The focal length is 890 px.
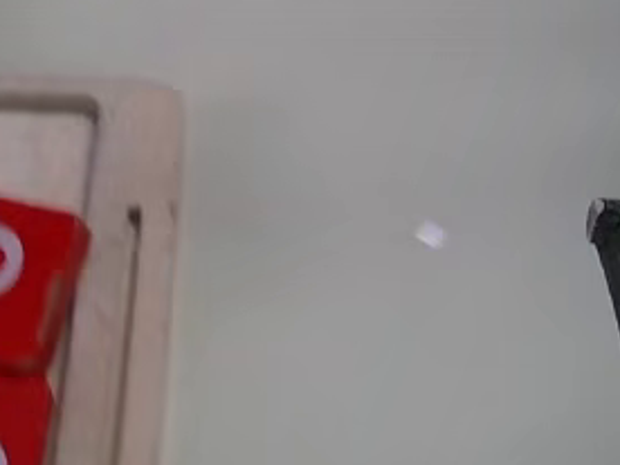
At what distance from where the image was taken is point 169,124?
18.8 cm

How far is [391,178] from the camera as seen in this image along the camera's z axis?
191 mm

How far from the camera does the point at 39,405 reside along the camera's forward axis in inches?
6.06

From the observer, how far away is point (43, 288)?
160mm

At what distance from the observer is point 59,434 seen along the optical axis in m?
0.157

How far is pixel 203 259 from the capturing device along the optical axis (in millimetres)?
178

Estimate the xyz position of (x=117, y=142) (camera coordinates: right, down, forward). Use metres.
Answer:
(-0.041, -0.019, 0.184)

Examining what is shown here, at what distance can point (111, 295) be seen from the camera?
0.170 m

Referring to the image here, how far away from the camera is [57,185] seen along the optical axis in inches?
7.07

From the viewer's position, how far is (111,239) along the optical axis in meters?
0.175
